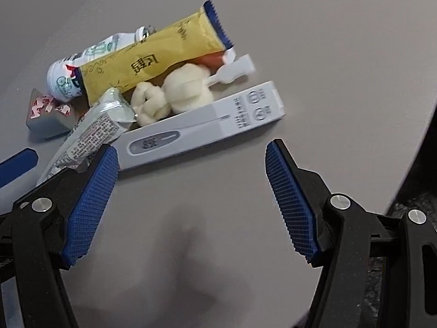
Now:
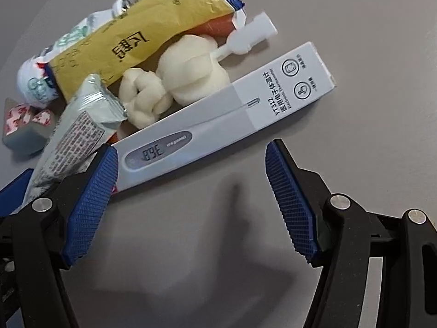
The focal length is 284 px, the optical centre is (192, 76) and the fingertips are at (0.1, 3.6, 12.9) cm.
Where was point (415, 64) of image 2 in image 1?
[355, 108]
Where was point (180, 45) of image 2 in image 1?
[182, 70]
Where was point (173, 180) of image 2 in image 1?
[162, 168]
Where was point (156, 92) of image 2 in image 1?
[159, 102]
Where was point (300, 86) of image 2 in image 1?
[259, 111]
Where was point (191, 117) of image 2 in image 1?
[180, 121]
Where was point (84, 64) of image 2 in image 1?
[108, 72]
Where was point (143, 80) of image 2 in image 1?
[151, 92]
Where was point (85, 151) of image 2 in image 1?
[102, 141]
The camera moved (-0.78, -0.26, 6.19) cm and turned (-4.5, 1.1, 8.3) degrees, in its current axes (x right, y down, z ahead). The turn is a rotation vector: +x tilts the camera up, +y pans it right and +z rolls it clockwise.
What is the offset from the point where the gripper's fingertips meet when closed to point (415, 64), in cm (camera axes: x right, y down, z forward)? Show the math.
Match in image 1: (355, 108)
Lens distortion: too large to triangulate
Depth ≈ 12.5 cm
Right of the camera ≈ 12.8 cm
Down from the camera ≈ -0.6 cm
Offset = (right, down, depth) - fingertips = (12.8, -0.6, 12.5) - (0.1, 3.6, 12.9) = (12.7, -4.2, -0.4) cm
Is that point where the fingertips would close? no
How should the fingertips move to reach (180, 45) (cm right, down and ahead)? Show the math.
Match in image 1: (182, 70)
Lens distortion: small
With the camera's turn undone = (182, 70) rotated by (4.5, -1.1, -8.3) degrees = (174, 50)
Disparity in x = 174 - 180 = -6 px, too small to triangulate
Depth ≈ 17.2 cm
Right of the camera = (x - centre x) * depth / focal length = (180 - 192) * 17.2 / 284 = -0.7 cm
Down from the camera = (y - centre y) * depth / focal length = (45 - 76) * 17.2 / 284 = -1.9 cm
Offset = (right, down, depth) - fingertips = (-0.7, -1.9, 17.2) - (0.1, 3.6, 12.9) = (-0.8, -5.5, 4.3) cm
Is that point where the fingertips would close? no
